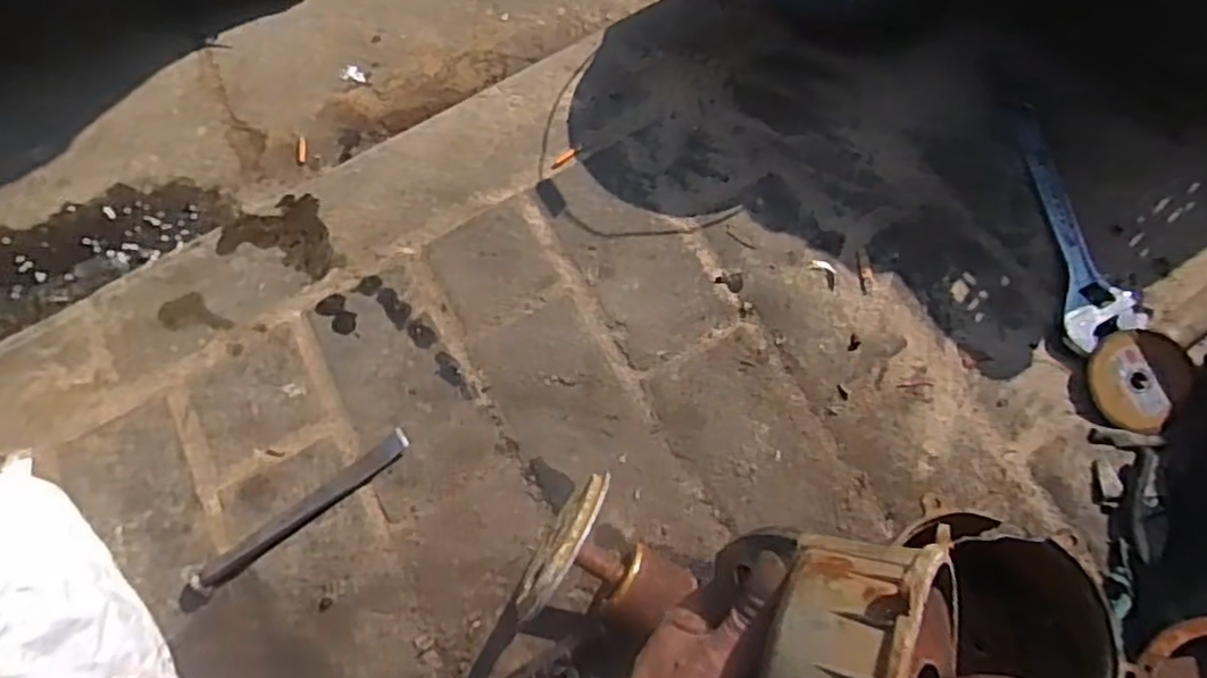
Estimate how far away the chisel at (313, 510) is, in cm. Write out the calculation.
Edge pixels: (193, 590), (407, 438)
Actual size: about 22.9 cm
Size in the image = sqrt((407 - 193)^2 + (590 - 438)^2) = 262 px
Focal length: about 740 px
Distance from the camera = focal length * actual size / size in the image = 740 * 22.9 / 262 = 64.7 cm
